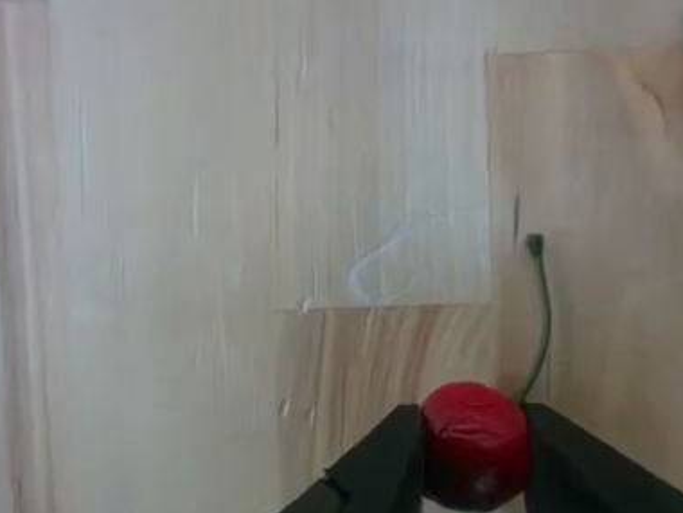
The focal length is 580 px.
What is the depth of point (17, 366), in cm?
11.9
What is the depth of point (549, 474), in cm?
8.6
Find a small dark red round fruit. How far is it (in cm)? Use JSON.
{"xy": [477, 474], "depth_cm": 9.7}
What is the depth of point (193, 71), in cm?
11.6
